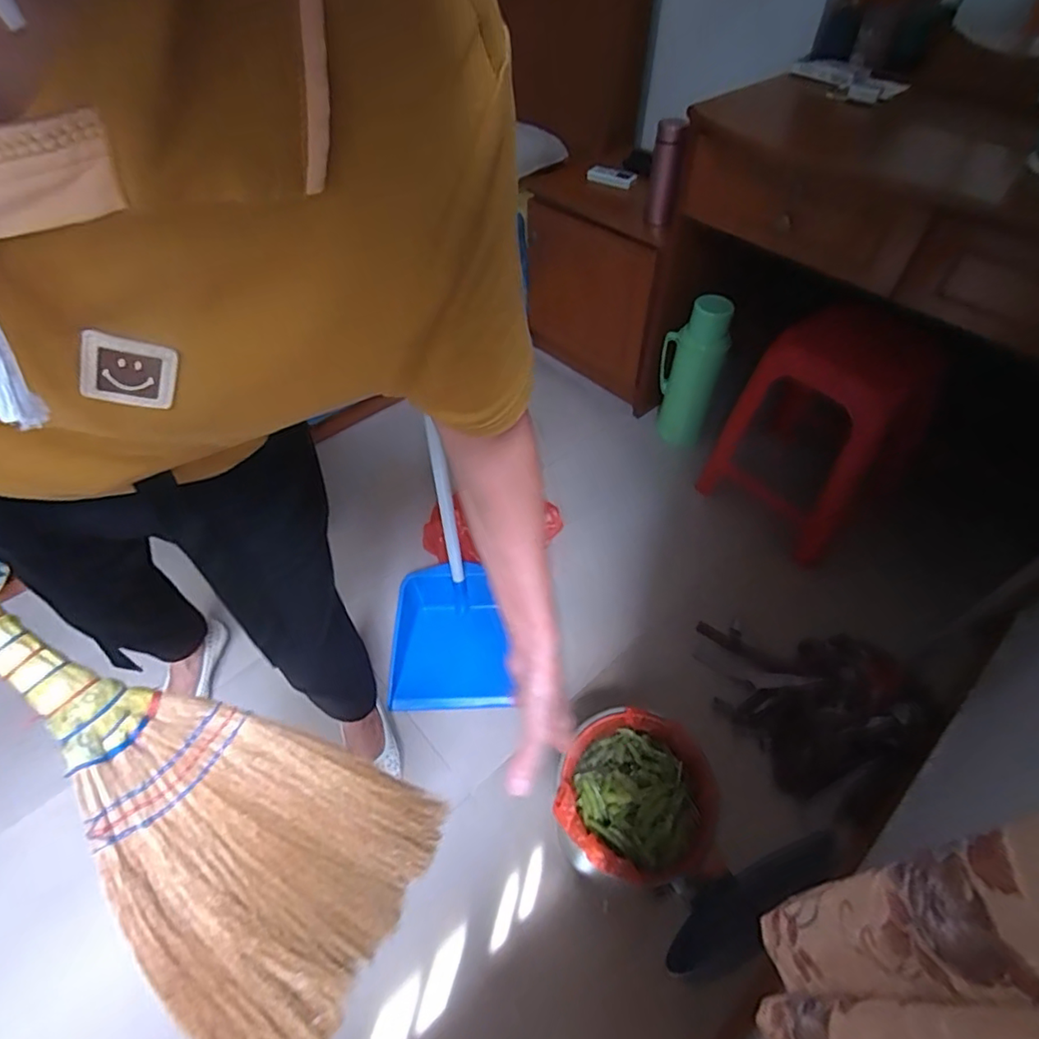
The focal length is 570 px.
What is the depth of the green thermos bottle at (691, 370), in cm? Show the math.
Endpoints: (717, 294), (667, 443)
Actual span: about 39.8 cm
Span in pixels = sqrt((717 - 667)^2 + (443 - 294)^2) = 157 px
Depth = focal length * actual span / span in pixels = 570 * 39.8 / 157 = 144.5 cm
